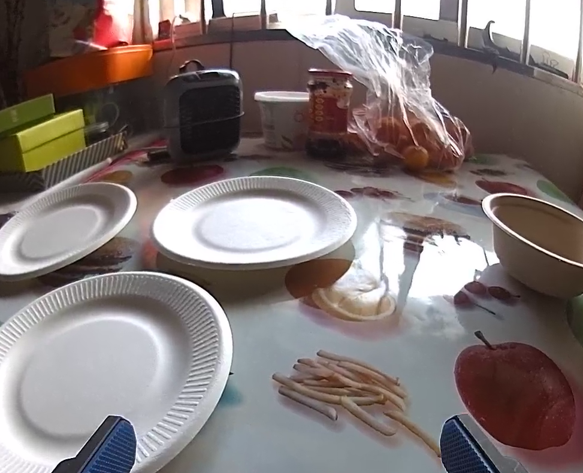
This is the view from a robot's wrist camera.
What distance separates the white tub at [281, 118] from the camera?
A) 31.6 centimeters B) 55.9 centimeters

B)

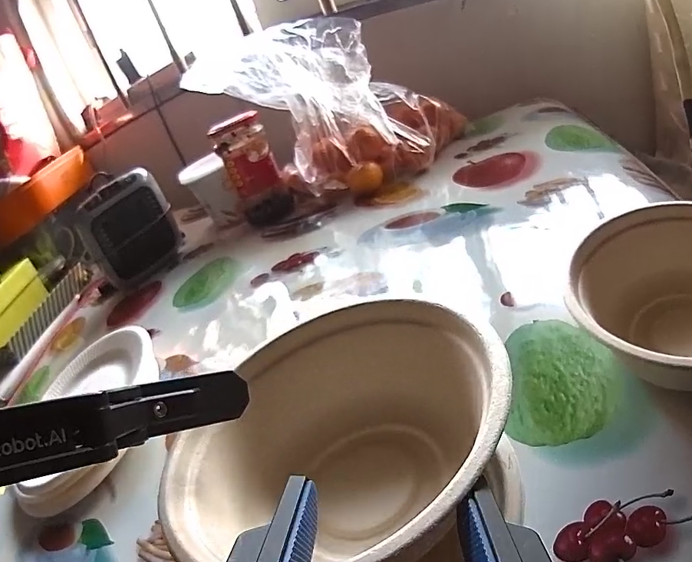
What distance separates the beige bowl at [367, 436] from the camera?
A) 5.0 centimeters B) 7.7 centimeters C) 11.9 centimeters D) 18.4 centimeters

D)

